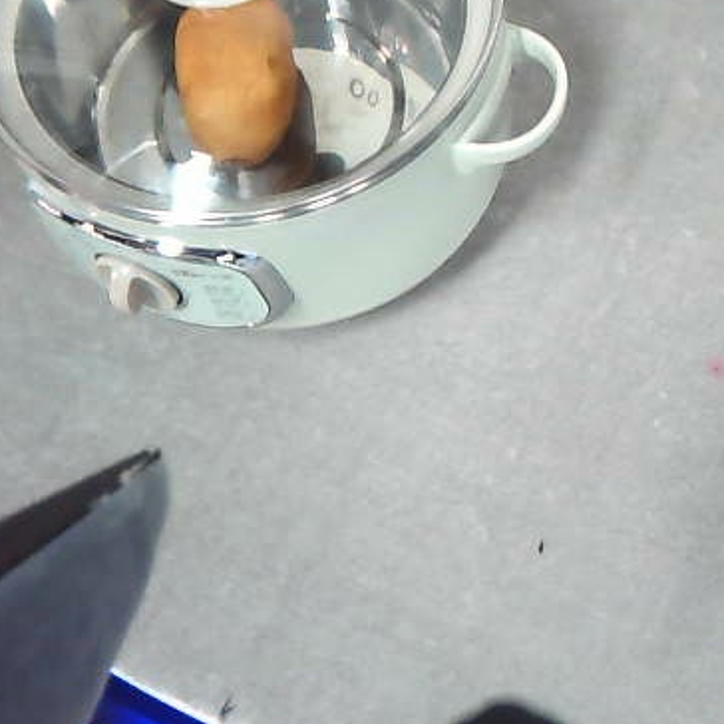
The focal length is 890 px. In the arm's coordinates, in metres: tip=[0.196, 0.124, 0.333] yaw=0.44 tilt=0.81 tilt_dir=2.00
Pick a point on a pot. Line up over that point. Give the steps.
Pot: pixel (271, 235)
Going straight down, the gripper lands at: (478, 649)
Offset right in the picture ≈ -0.089 m
Offset up in the picture ≈ 0.148 m
Picture right, in the arm's axes = (cos(yaw), sin(yaw)) = (cos(0.44), sin(0.44)) = (0.905, 0.426)
Picture up, in the arm's axes = (-sin(yaw), cos(yaw)) = (-0.426, 0.905)
Move = offset right · picture right + offset up · picture up = -0.089 · (0.905, 0.426) + 0.148 · (-0.426, 0.905) = (-0.144, 0.096) m
Goal = tip + move = (0.196, 0.124) + (-0.144, 0.096) = (0.052, 0.220) m
Length of the move = √((-0.144)² + 0.096²) = 0.173 m
Lined up to begin with (within 0.02 m)? 0.173 ≥ 0.02, so no
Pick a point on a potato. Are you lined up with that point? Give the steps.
Potato: pixel (235, 74)
Going straight down, the gripper lands at: (478, 649)
Offset right in the picture ≈ -0.120 m
Offset up in the picture ≈ 0.243 m
Picture right, in the arm's axes = (cos(yaw), sin(yaw)) = (cos(0.44), sin(0.44)) = (0.905, 0.426)
Picture up, in the arm's axes = (-sin(yaw), cos(yaw)) = (-0.426, 0.905)
Move = offset right · picture right + offset up · picture up = -0.120 · (0.905, 0.426) + 0.243 · (-0.426, 0.905) = (-0.212, 0.169) m
Goal = tip + move = (0.196, 0.124) + (-0.212, 0.169) = (-0.016, 0.293) m
Length of the move = √((-0.212)² + 0.169²) = 0.271 m
Lined up (within 0.02 m)? 0.271 ≥ 0.02, so no
